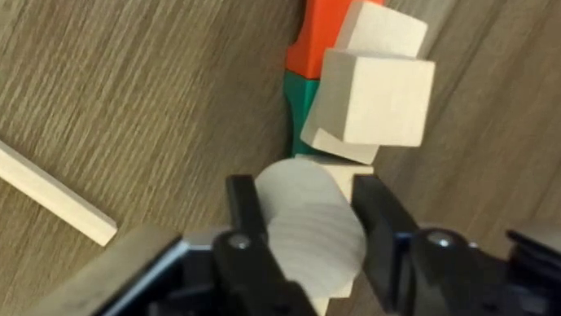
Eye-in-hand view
### How much distance separates the camera from the spot at [357, 214]? Roughly is fine.
17 cm

### How much distance separates the camera from the spot at [404, 138]? Roughly is fine.
22 cm

### How much distance separates the camera from the spot at [73, 48]? Roughly is fine.
25 cm

### How much distance separates the camera from the spot at [232, 293]? Roughly is fine.
11 cm

### How much distance separates the camera from the spot at [344, 54]? Roughly is fine.
22 cm

